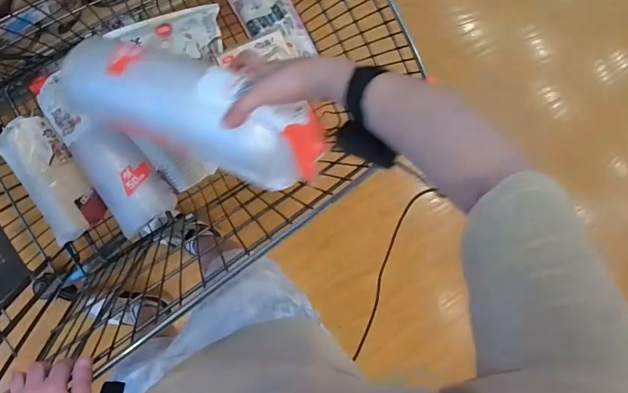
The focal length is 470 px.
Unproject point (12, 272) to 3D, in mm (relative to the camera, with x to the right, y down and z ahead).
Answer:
(-453, 106, 592)

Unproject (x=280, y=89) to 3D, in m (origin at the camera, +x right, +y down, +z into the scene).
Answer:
(-0.033, -0.119, 0.508)

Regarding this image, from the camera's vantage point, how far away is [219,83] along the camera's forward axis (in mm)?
522

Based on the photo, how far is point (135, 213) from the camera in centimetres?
81.1

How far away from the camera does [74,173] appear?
76.0cm

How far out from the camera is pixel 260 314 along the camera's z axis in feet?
1.97

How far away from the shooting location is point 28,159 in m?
0.71

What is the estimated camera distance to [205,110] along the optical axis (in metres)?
0.52

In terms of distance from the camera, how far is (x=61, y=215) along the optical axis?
745mm

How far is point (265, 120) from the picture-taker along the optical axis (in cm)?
51.3

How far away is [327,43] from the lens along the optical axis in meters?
0.83
